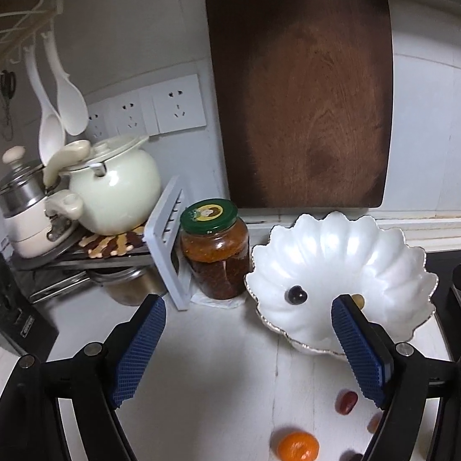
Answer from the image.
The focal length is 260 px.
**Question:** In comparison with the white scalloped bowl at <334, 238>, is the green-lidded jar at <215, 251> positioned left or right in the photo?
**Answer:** left

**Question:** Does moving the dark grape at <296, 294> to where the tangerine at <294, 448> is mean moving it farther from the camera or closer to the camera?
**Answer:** closer

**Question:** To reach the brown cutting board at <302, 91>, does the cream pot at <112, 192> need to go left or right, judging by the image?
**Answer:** right

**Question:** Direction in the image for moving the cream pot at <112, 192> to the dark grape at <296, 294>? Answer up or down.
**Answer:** down

